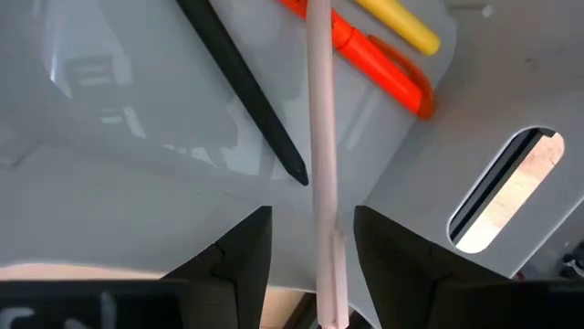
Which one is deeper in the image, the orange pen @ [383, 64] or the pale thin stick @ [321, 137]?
the orange pen
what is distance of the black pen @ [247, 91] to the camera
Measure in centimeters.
12.3 centimeters
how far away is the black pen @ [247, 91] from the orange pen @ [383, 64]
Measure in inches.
2.4 inches
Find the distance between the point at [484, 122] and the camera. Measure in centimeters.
13.2 centimeters
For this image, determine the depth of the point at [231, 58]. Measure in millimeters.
115 millimeters
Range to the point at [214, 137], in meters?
0.135 meters
